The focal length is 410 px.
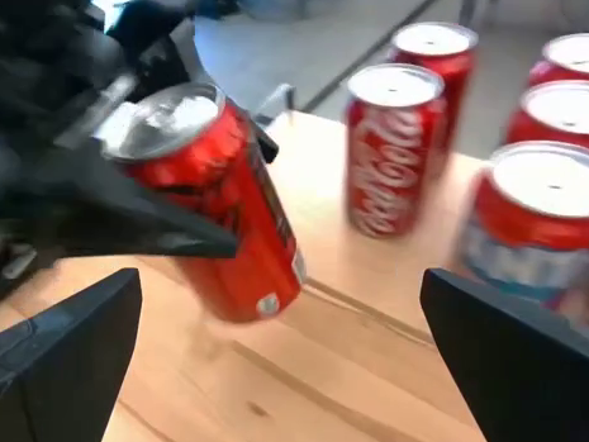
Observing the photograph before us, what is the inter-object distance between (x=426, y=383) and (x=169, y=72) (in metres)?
0.365

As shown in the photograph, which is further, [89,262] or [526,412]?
[89,262]

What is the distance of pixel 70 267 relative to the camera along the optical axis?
21.75 inches

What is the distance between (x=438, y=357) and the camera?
1.408ft

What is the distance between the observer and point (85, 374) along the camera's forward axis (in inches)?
2.90

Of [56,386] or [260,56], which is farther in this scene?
[260,56]

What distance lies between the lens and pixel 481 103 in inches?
85.43

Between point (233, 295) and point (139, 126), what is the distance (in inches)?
3.77

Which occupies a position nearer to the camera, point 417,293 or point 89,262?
point 417,293

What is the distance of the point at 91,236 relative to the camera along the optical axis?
0.151m

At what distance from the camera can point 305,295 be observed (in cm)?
49.2

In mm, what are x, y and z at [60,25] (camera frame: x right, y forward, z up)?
(-91, 152, 76)

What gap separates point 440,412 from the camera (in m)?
0.394

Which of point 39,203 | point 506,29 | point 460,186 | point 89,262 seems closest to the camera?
point 39,203

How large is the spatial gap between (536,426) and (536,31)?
3129mm

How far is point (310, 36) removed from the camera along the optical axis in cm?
291.0

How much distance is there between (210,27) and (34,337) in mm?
3608

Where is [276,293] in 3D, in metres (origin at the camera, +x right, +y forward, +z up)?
(-0.010, 0.219, -0.038)

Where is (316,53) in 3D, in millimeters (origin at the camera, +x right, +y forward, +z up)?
(137, 2724, 1091)

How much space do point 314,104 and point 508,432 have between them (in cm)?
232.7

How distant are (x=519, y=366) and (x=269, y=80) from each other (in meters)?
2.624

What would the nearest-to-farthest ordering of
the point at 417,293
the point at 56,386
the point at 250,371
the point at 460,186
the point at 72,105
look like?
1. the point at 56,386
2. the point at 72,105
3. the point at 417,293
4. the point at 460,186
5. the point at 250,371

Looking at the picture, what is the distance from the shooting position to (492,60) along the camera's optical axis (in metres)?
2.448
